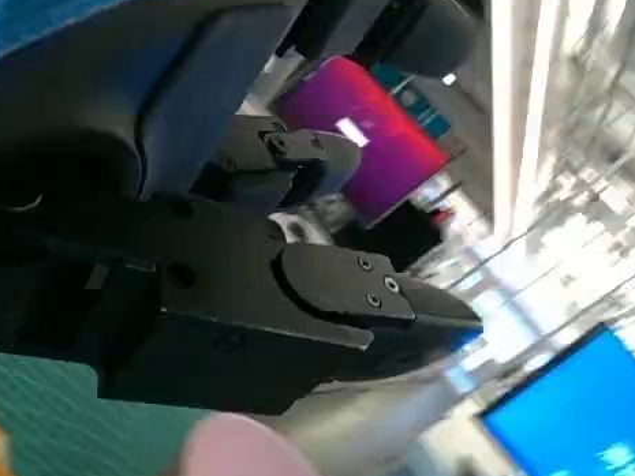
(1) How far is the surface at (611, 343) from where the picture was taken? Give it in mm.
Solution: Around 1084mm.
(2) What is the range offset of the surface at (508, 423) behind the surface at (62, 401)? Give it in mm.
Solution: The surface at (508, 423) is 746mm farther back.
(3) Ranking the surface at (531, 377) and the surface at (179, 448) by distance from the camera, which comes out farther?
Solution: That would be the surface at (531, 377).
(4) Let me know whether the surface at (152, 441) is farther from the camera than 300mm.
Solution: Yes.
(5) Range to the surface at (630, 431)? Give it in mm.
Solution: Somewhere near 1090mm.
